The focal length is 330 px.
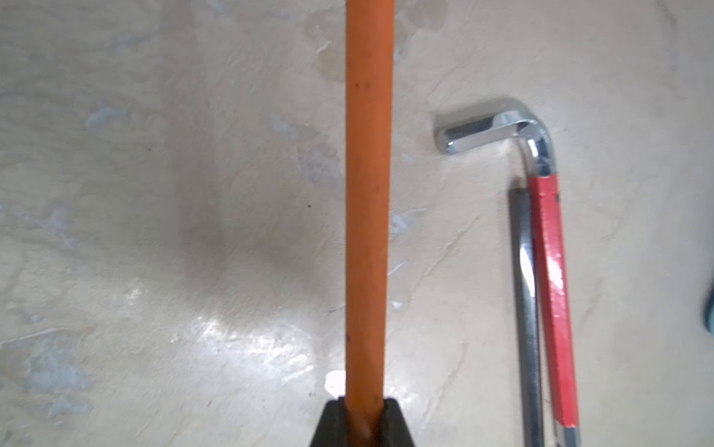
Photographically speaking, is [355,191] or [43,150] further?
[43,150]

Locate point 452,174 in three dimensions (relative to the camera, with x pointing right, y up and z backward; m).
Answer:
(0.042, 0.020, -0.144)

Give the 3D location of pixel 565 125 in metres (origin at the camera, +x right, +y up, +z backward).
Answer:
(0.097, 0.042, -0.152)

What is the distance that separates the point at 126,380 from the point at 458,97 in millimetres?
170

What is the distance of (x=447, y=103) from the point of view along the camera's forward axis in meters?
0.14

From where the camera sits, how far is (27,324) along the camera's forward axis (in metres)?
0.12

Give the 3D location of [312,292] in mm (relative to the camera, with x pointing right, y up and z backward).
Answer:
(-19, -27, -138)

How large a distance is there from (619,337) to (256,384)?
0.638ft

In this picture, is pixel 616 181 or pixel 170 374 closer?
pixel 170 374

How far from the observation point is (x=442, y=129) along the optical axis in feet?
0.46

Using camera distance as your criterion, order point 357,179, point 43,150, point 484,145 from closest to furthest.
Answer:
point 357,179 → point 43,150 → point 484,145

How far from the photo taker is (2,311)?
116 millimetres

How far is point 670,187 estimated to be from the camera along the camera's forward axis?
0.565ft

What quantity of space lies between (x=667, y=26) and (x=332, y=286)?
19.5cm

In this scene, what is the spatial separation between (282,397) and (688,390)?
249 millimetres

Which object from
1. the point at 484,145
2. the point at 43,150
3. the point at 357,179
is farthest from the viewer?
the point at 484,145

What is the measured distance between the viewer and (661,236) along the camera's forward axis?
0.579ft

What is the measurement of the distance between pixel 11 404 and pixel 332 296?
122mm

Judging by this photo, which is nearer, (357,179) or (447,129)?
(357,179)

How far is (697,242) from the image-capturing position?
0.599 ft

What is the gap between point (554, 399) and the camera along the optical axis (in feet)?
0.56

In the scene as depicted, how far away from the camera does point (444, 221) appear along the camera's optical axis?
0.481 feet

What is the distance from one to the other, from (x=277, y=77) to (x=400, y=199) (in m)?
0.07
